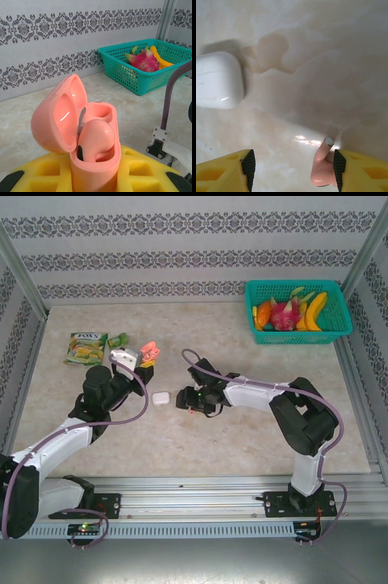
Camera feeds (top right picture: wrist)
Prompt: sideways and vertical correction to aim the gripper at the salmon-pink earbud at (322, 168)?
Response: Right 1.9 centimeters, then down 1.5 centimeters

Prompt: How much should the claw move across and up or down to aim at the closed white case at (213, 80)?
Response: Left 5.9 centimeters, then up 3.4 centimeters

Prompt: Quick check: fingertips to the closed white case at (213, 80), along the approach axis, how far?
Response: 4.0 centimeters

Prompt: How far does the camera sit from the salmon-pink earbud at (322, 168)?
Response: 10.4 centimeters

